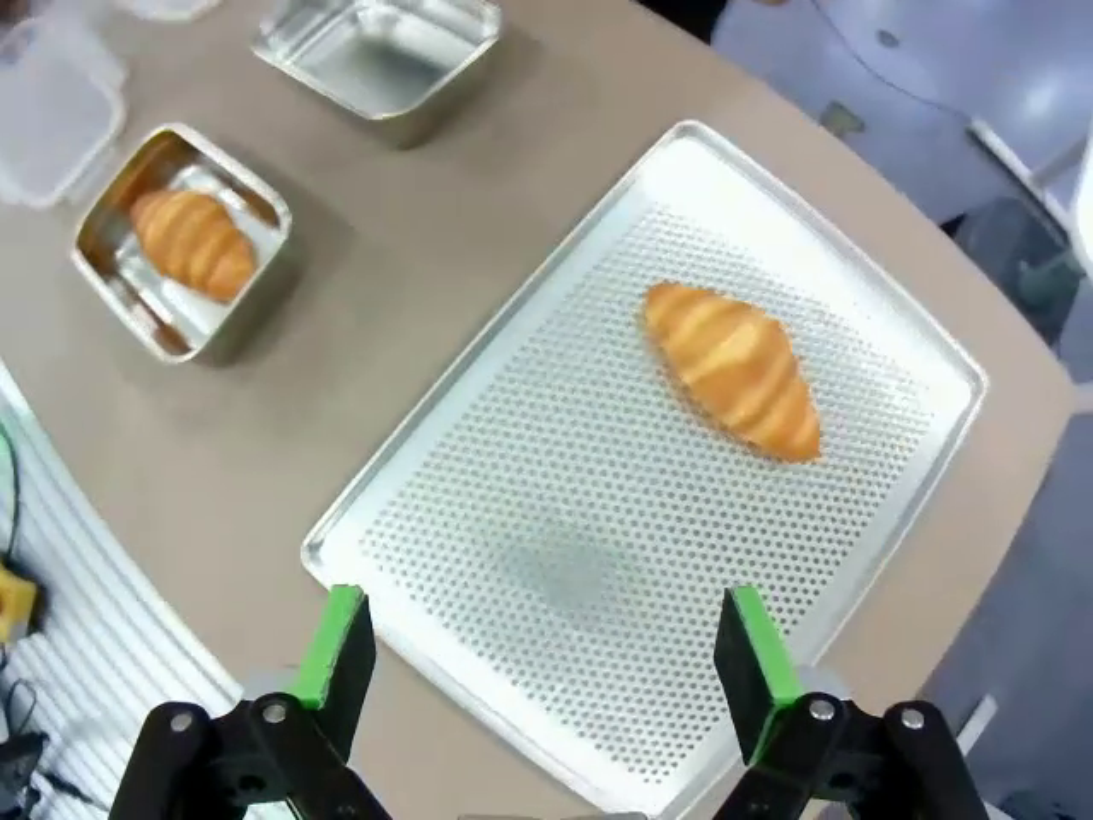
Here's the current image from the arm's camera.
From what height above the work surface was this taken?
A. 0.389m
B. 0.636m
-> A
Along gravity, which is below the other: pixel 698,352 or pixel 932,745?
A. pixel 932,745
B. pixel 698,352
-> B
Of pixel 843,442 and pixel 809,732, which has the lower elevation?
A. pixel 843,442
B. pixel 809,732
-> A
